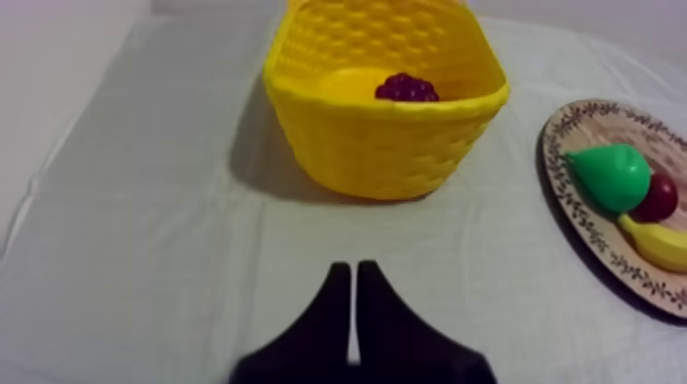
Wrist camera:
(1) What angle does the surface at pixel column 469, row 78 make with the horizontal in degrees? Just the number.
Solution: 75
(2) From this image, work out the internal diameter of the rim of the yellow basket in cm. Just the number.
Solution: 20
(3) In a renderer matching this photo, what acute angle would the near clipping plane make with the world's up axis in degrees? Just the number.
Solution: 50
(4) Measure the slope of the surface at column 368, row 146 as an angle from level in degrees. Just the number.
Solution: 83
